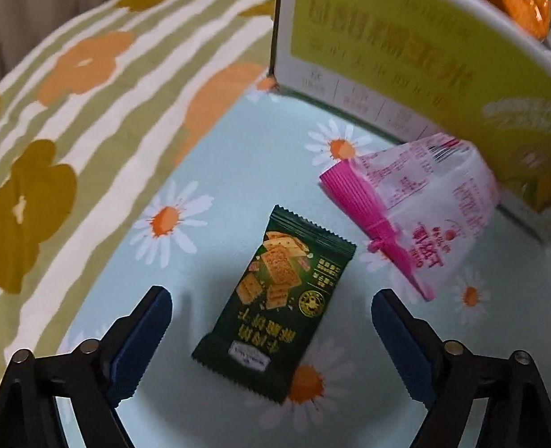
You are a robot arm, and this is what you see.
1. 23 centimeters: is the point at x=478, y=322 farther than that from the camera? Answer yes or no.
no
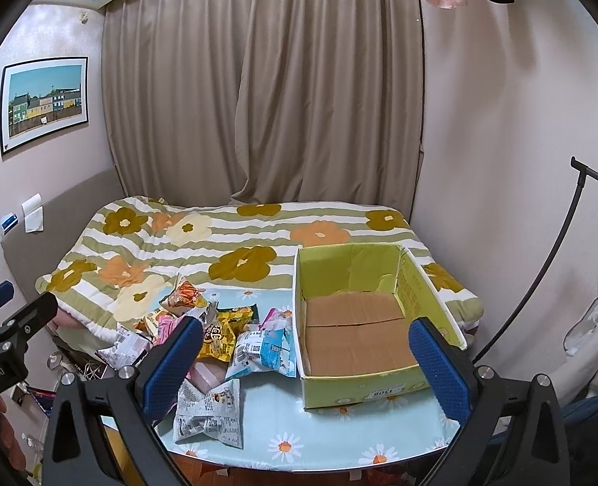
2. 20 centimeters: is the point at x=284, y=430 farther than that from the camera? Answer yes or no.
yes
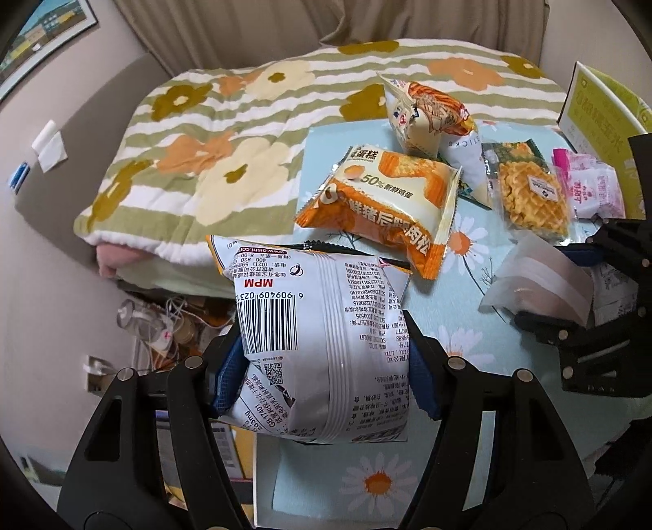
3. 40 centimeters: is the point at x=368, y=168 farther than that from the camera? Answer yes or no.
no
